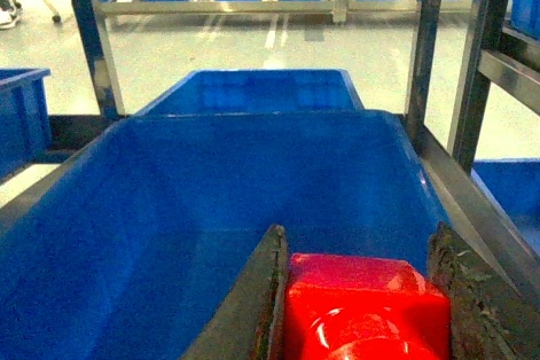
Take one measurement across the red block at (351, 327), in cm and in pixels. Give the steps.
Real size ≈ 2.9 cm
Endpoints: (287, 327), (448, 327)
Size in the image = 448 − 287 = 161 px
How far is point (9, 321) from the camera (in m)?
0.33
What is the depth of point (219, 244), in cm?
59.4
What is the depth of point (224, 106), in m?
1.01
